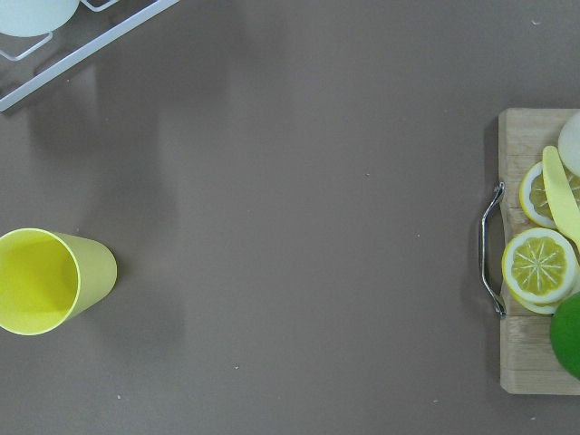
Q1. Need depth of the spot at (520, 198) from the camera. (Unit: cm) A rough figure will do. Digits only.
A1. 35

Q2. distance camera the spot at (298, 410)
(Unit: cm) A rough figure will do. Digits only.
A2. 37

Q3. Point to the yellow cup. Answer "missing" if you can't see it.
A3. (50, 281)

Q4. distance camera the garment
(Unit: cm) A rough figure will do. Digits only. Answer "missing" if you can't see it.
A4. missing

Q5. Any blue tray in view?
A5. no

